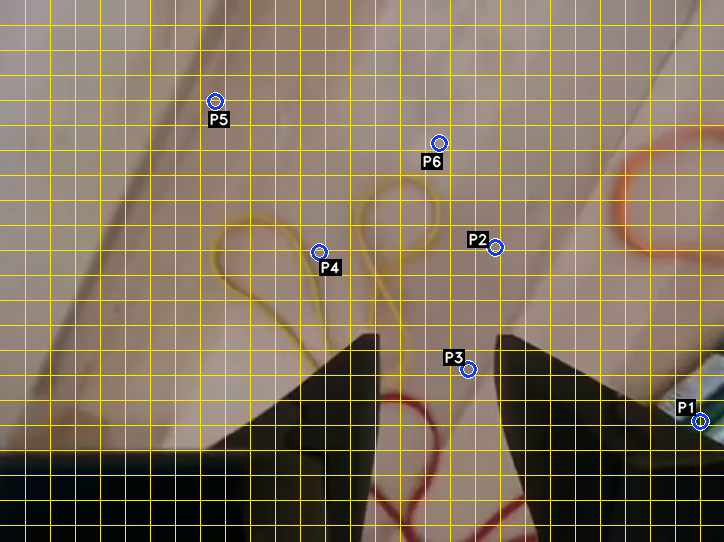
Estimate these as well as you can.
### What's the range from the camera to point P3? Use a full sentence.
From the lens, point P3 is about 17.5 centimeters away.

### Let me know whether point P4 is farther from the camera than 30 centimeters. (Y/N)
N

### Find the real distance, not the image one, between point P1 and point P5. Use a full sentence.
Going straight from point P1 to point P5 covers 19.4 centimeters.

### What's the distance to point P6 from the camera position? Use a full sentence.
The distance from the camera to point P6 comes out to 16.2 centimeters.

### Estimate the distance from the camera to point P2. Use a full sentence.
The estimated depth of point P2 from the camera is 16.8 centimeters.

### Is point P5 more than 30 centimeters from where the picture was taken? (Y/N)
N

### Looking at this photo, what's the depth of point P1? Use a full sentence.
The camera depth at point P1 is 15.9 centimeters.

